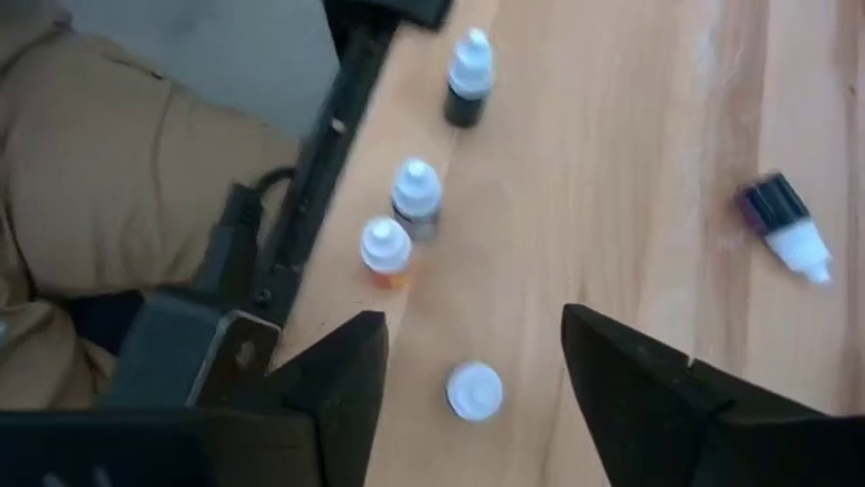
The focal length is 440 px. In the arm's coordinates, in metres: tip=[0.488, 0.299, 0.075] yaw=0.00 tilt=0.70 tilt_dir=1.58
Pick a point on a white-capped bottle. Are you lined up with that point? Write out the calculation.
White-capped bottle: at (473, 390)
Where the gripper would land if lowered straight down: (462, 348)
Error right in the picture ≈ 0.001 m
Error up in the picture ≈ -0.016 m
Picture right, in the arm's axes = (cos(yaw), sin(yaw)) = (cos(0.00), sin(0.00)) = (1.000, 0.000)
Picture up, in the arm's axes = (-sin(yaw), cos(yaw)) = (0.000, 1.000)
Move = error right · picture right + error up · picture up = 0.001 · (1.000, 0.000) + (-0.016) · (0.000, 1.000) = (0.001, -0.016) m
Target = tip + move = (0.488, 0.299) + (0.001, -0.016) = (0.489, 0.283) m
Length of the move = √(0.001² + (-0.016)²) = 0.016 m
Lined up (within 0.02 m)? 0.016 < 0.02, so yes
